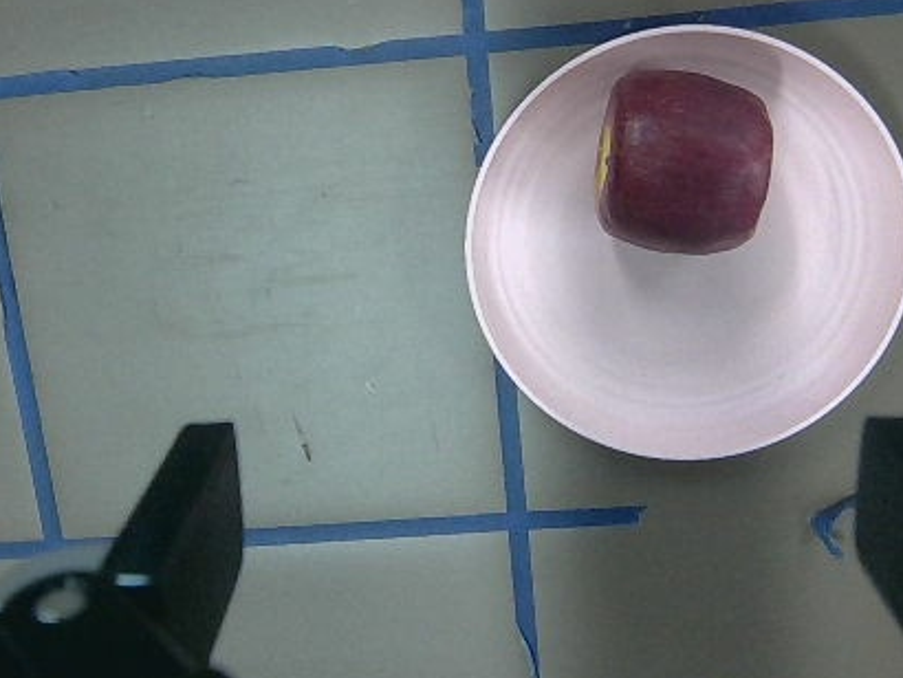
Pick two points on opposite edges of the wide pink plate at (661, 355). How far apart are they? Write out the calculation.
Actual size ~ 19.6 cm
Edges: (690, 27), (690, 458)
Apparent size = 458 - 27 = 431 px
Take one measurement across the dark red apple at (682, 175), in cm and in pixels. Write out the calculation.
Actual size ~ 7.1 cm
Edges: (672, 250), (697, 74)
Apparent size = sqrt((697 - 672)**2 + (250 - 74)**2) = 178 px
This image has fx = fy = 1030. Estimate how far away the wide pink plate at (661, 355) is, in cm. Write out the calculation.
Depth = focal length * actual size / apparent size = 1030 * 19.6 / 431 = 46.8 cm
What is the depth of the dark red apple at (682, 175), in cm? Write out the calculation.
Depth = focal length * actual size / apparent size = 1030 * 7.1 / 178 = 41.1 cm
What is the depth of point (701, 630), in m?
0.519
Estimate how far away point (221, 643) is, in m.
0.535
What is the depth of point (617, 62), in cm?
45.1
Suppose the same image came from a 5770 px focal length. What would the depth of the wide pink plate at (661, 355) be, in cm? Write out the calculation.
Depth = focal length * actual size / apparent size = 5770 * 19.6 / 431 = 262.4 cm
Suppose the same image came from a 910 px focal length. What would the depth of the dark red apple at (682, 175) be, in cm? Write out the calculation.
Depth = focal length * actual size / apparent size = 910 * 7.1 / 178 = 36.3 cm
